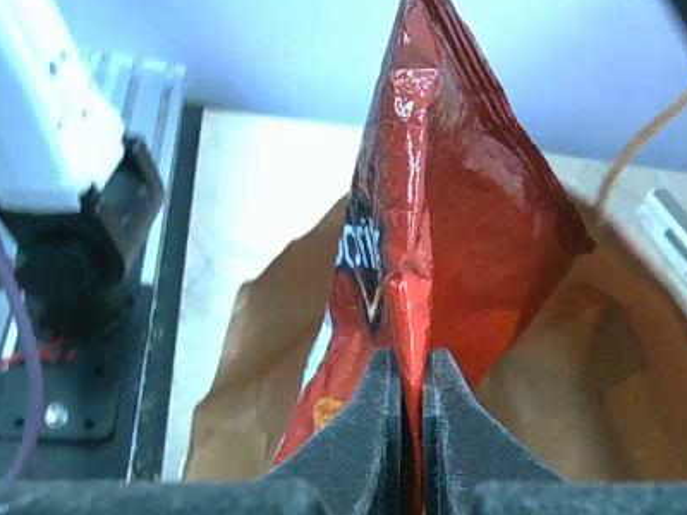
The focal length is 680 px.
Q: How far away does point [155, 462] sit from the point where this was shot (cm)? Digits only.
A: 44.4
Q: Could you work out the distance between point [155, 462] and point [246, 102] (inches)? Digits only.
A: 16.3
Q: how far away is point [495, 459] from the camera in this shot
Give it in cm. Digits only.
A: 8.3
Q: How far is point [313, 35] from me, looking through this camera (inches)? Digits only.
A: 26.5
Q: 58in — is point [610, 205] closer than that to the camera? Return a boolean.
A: true
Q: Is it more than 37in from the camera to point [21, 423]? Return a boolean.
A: false
